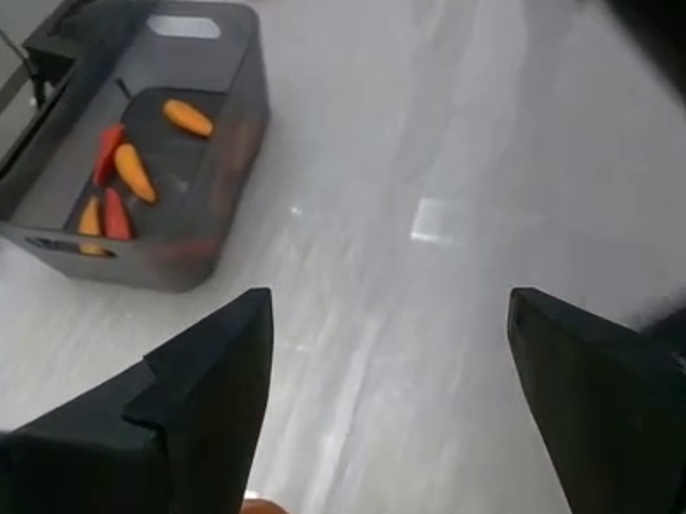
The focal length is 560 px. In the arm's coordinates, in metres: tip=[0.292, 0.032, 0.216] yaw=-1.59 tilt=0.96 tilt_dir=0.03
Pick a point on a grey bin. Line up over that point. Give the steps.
Grey bin: at (181, 49)
Where the gripper would land: (393, 504)
Gap right in the picture ≈ -0.147 m
Gap up in the picture ≈ 0.310 m
Picture right, in the arm's axes = (cos(yaw), sin(yaw)) = (cos(-1.59), sin(-1.59)) = (-0.019, -1.000)
Picture up, in the arm's axes = (-sin(yaw), cos(yaw)) = (1.000, -0.019)
Move = gap right × picture right + gap up × picture up = -0.147 × (-0.019, -1.000) + 0.310 × (1.000, -0.019) = (0.313, 0.141) m
New position = tip + move = (0.292, 0.032) + (0.313, 0.141) = (0.605, 0.173) m
Length of the move = √(0.313² + 0.141²) = 0.343 m
Lined up before the move (within 0.02 m)? 0.343 ≥ 0.02, so no
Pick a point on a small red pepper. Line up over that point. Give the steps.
Small red pepper: at (115, 132)
Where the gripper would land: (393, 504)
Gap right in the picture ≈ -0.200 m
Gap up in the picture ≈ 0.257 m
Picture right, in the arm's axes = (cos(yaw), sin(yaw)) = (cos(-1.59), sin(-1.59)) = (-0.019, -1.000)
Picture up, in the arm's axes = (-sin(yaw), cos(yaw)) = (1.000, -0.019)
Move = gap right × picture right + gap up × picture up = -0.200 × (-0.019, -1.000) + 0.257 × (1.000, -0.019) = (0.261, 0.195) m
New position = tip + move = (0.292, 0.032) + (0.261, 0.195) = (0.553, 0.227) m
Length of the move = √(0.261² + 0.195²) = 0.326 m
Lined up before the move (within 0.02 m)? 0.326 ≥ 0.02, so no
